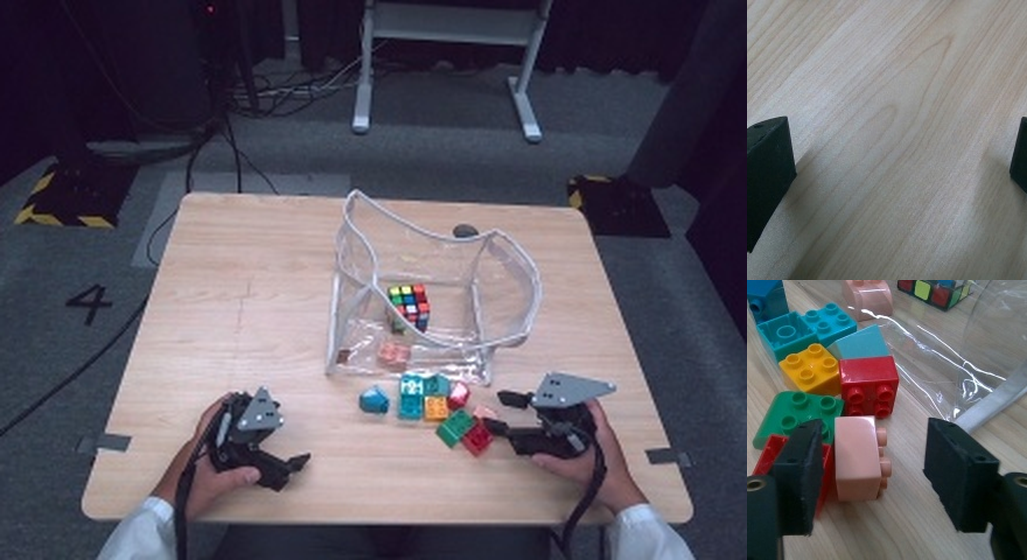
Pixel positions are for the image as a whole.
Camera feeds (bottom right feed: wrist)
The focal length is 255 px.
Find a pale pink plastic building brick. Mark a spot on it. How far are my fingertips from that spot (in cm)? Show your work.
Where the fingertips would meet: at (873, 435), depth ≈ 11.2 cm
Pale pink plastic building brick: at (858, 457), depth ≈ 11.1 cm
Forward = object depth - fingertip depth = 11.1 - 11.2 = -0.1 cm
Right of the fingertips ≈ -0.7 cm
Down from the fingertips ≈ 1.0 cm
Distance = √(forward² + right² + down²) = √((-0.1)² + (-0.7)² + 1.0²) = 1.2 cm
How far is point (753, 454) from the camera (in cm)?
14.6
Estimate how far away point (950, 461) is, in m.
0.079
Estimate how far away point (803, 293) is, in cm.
23.9
